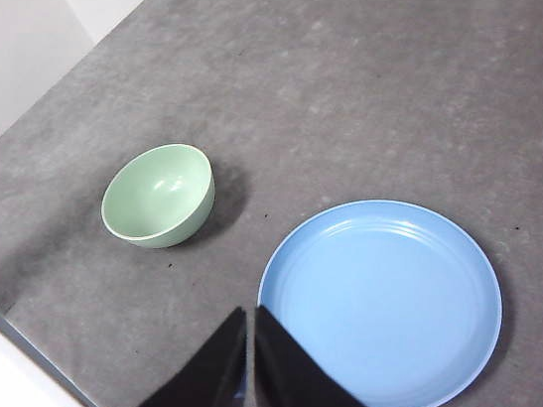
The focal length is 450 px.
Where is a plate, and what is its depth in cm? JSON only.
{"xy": [384, 290], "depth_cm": 40.4}
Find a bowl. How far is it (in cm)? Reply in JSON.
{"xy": [157, 201], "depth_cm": 56.8}
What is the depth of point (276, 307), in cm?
42.0
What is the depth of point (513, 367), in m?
0.344
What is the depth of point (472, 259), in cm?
38.1
